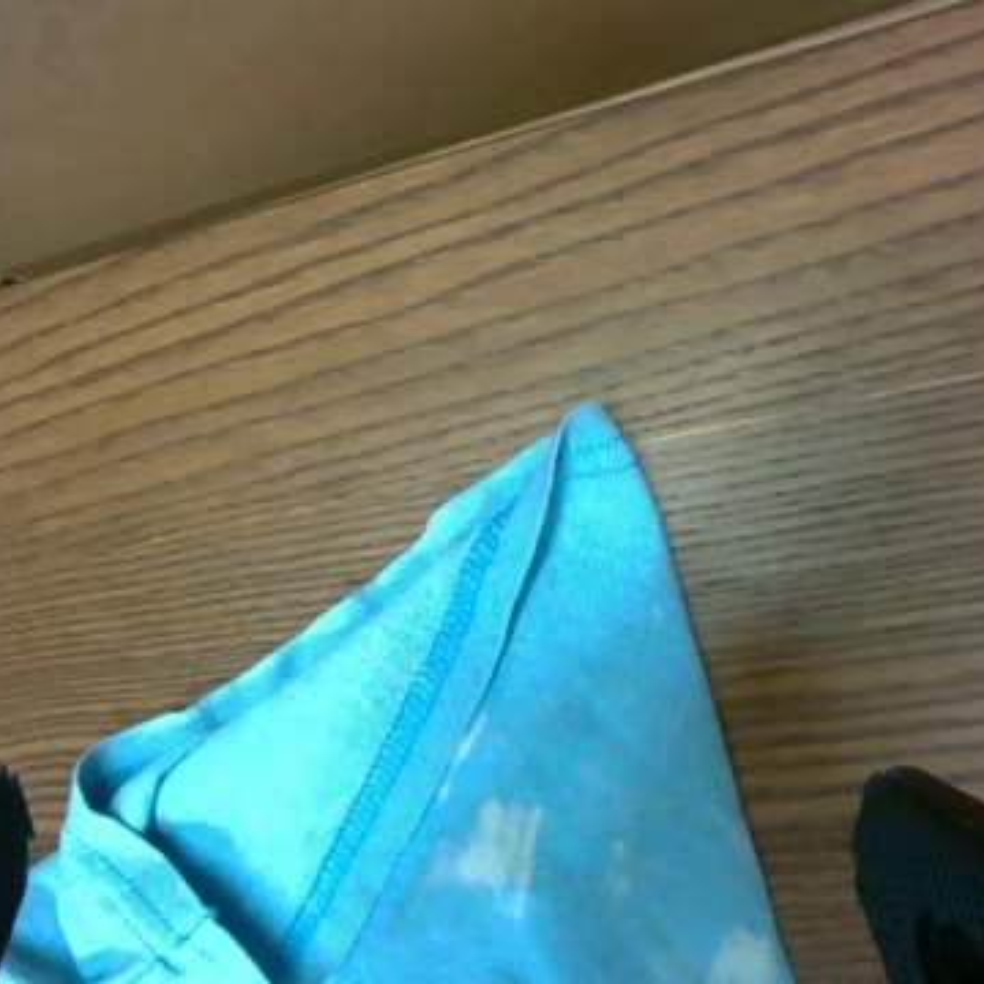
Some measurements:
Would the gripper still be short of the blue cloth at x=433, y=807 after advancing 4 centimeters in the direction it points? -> yes
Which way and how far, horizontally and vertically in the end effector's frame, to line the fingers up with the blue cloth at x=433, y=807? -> left: 0.2 centimeters / down: 7.8 centimeters
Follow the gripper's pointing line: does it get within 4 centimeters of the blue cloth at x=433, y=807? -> no
